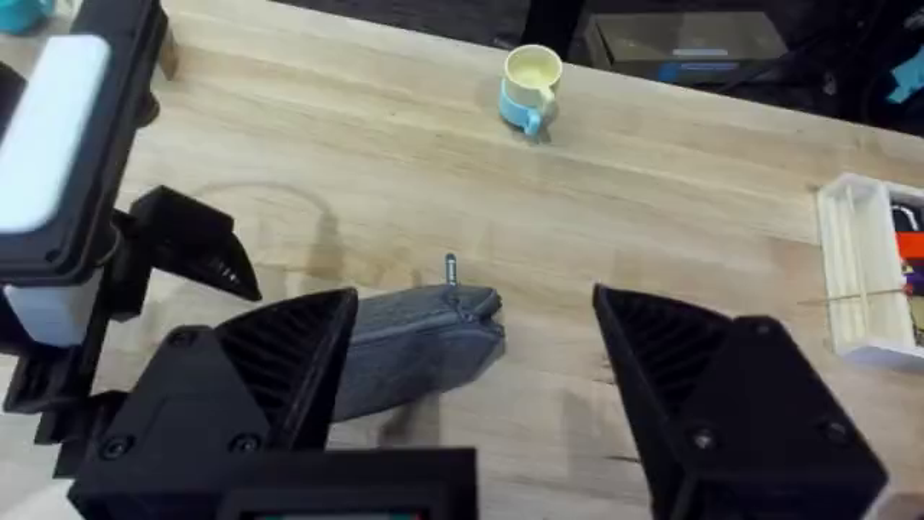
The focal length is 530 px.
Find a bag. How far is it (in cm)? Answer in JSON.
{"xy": [419, 347], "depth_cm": 37.0}
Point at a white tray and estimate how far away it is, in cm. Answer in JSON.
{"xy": [871, 275], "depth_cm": 50.6}
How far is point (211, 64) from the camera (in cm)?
55.5
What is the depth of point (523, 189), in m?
0.53
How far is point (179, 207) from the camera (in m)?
0.33
